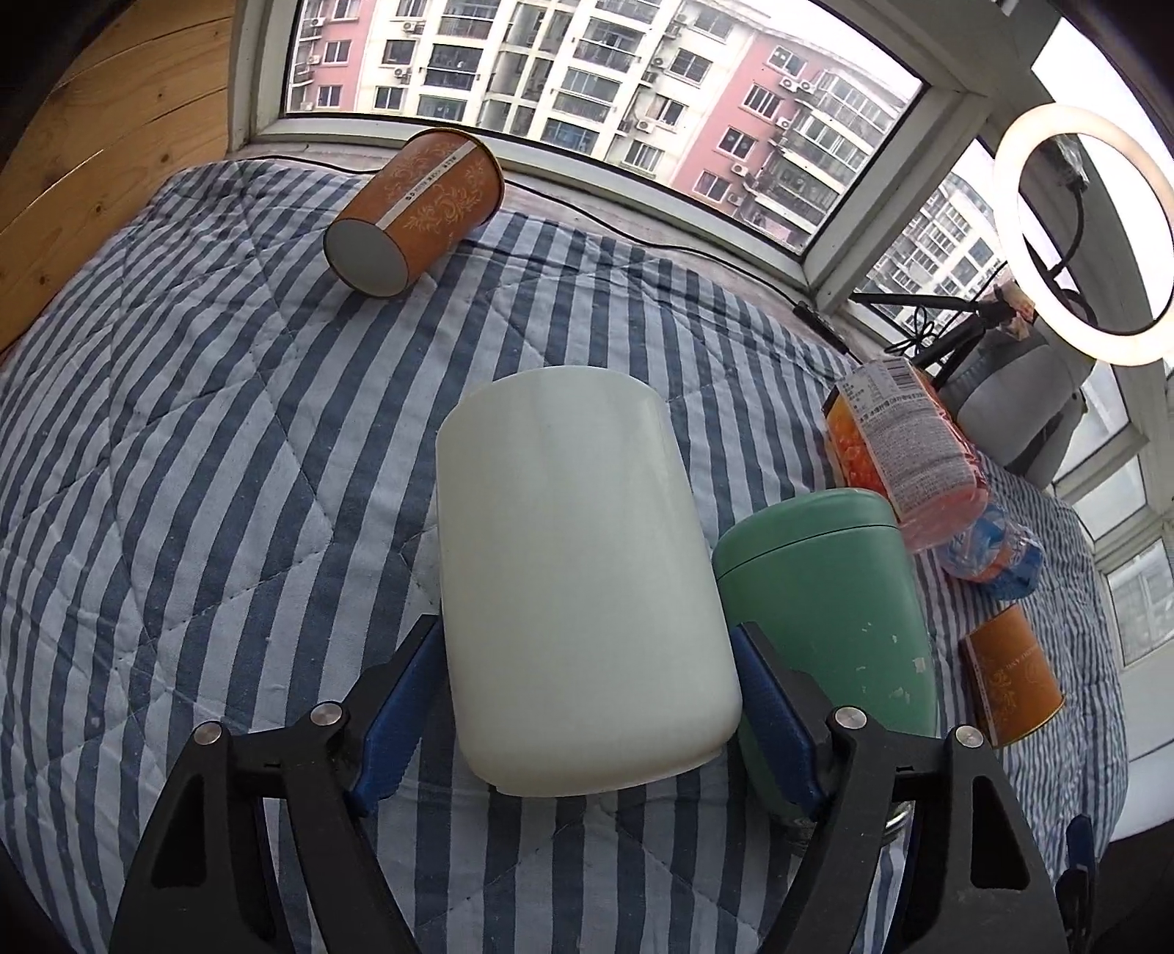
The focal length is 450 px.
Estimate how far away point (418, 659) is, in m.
0.09
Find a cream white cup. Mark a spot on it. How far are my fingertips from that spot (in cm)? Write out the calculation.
Where the fingertips would meet: pixel (588, 618), depth ~ 13.1 cm
Cream white cup: pixel (580, 566), depth ~ 8.4 cm
Forward = object depth - fingertip depth = 8.4 - 13.1 = -4.7 cm
Right of the fingertips ~ -0.1 cm
Down from the fingertips ~ -2.3 cm
Straight-line distance = sqrt(forward**2 + right**2 + down**2) = sqrt((-4.7)**2 + (-0.1)**2 + (-2.3)**2) = 5.2 cm
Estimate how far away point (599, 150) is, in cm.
35.0
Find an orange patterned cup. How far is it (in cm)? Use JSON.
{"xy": [419, 213], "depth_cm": 15.0}
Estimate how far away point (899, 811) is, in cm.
8.2
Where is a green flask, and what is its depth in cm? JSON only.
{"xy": [830, 610], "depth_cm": 11.5}
